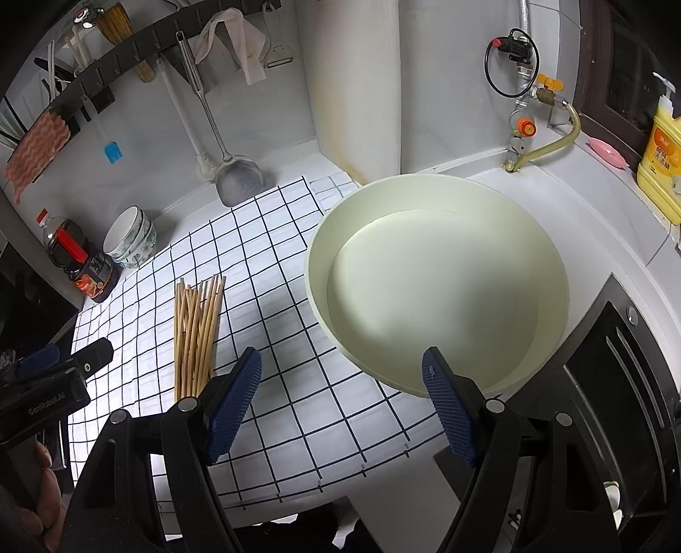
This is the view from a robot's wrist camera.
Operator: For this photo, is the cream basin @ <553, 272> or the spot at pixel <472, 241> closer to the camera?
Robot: The cream basin @ <553, 272> sits closer.
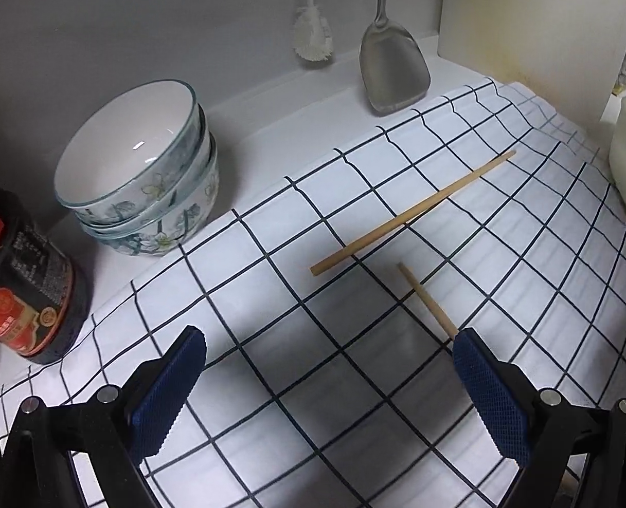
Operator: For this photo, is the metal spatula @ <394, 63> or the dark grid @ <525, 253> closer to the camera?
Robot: The dark grid sits closer.
